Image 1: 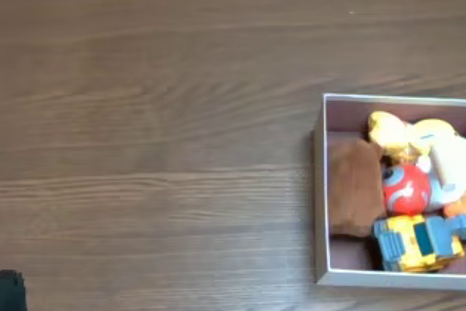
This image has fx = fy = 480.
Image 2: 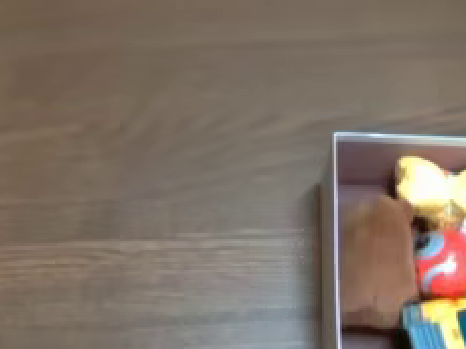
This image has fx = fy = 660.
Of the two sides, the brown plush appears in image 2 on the right.
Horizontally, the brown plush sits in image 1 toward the right.
